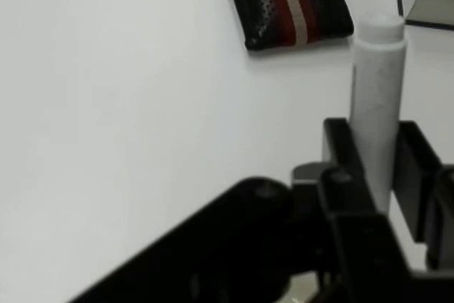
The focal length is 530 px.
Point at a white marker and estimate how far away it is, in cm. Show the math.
Pixel: (379, 43)
Edge pixels: (351, 110), (399, 114)
Size in the image = √((399 − 351)² + (114 − 110)²) = 48 px
Actual size ≈ 1.4 cm
Distance from the camera = focal length × actual size / size in the image = 530 × 1.4 / 48 = 15.5 cm
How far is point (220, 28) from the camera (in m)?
0.433
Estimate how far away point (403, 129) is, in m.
0.159
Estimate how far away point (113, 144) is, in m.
0.372
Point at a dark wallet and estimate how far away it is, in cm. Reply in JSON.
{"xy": [290, 2], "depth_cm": 42.4}
